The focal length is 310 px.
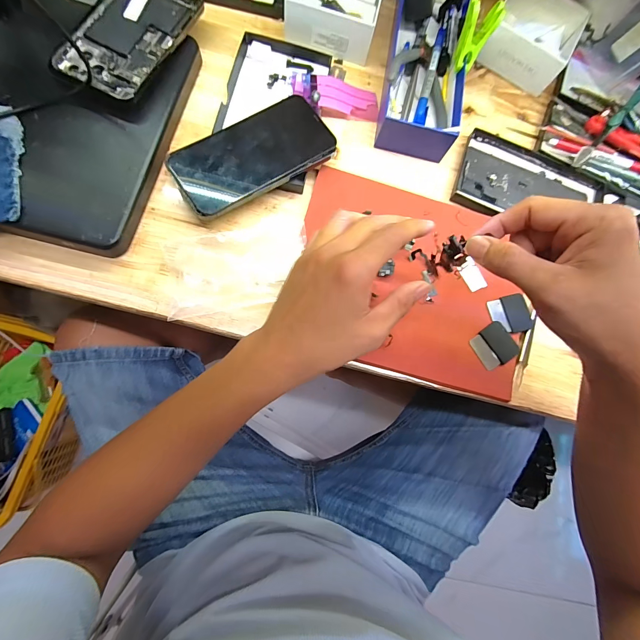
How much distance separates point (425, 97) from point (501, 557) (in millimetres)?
1129

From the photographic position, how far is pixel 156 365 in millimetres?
441

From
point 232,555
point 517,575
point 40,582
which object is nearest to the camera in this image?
point 40,582

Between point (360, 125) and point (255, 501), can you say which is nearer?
point (360, 125)

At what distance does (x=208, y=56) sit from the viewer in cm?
35.1

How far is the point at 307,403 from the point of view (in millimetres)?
981

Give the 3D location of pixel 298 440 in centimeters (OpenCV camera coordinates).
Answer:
(-6.8, 37.8, 97.8)

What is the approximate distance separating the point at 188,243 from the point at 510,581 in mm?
1154

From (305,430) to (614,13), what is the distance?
1.018 meters

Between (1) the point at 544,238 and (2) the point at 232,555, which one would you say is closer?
(1) the point at 544,238

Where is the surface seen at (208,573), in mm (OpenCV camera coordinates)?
(-111, 253, 311)

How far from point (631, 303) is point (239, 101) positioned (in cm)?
39.2

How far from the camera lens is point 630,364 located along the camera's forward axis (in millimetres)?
190

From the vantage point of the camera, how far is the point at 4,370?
676 mm

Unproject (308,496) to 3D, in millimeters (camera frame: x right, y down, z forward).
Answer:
(-15, 235, 415)

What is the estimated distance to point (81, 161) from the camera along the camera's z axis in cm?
29.0

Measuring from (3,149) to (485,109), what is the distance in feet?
1.661

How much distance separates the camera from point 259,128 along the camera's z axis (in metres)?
0.312

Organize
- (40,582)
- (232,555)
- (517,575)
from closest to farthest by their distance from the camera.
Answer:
(40,582) < (232,555) < (517,575)

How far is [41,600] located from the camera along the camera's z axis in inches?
7.50

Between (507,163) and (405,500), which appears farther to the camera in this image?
(405,500)

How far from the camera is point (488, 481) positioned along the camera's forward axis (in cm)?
43.5

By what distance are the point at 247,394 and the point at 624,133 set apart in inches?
20.45
